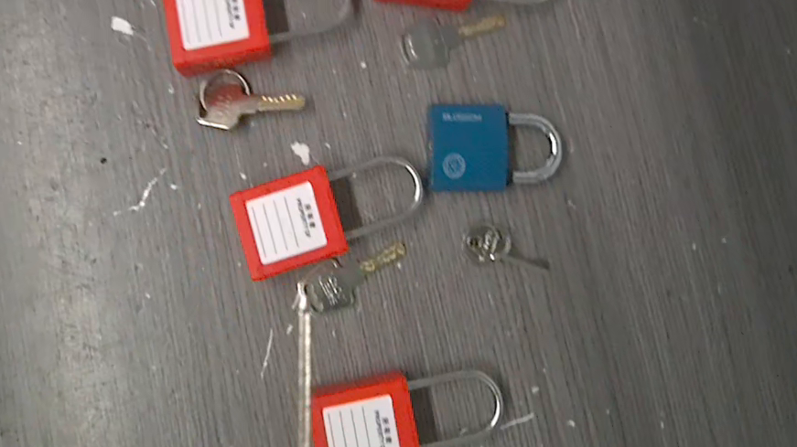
Input: wondering how long the blue padlock seen at (470, 129) is
Answer in a sentence.
Output: I'd guess 2.5 inches.
Input: Does the blue padlock seen at (470, 129) measure less than 1 inch from side to side?
Output: No
Input: From this vantage point, how far off is the blue padlock seen at (470, 129)? Answer in a sentence.
Output: It's roughly 11.1 inches from the lens.
Input: Give me the depth of the small key seen at (428, 41). Tell me briefly.
Output: Looks like 11.7 inches.
Input: Let me know the depth of the silver key seen at (227, 99). Tell me briefly.
Output: Maybe 11.6 inches.
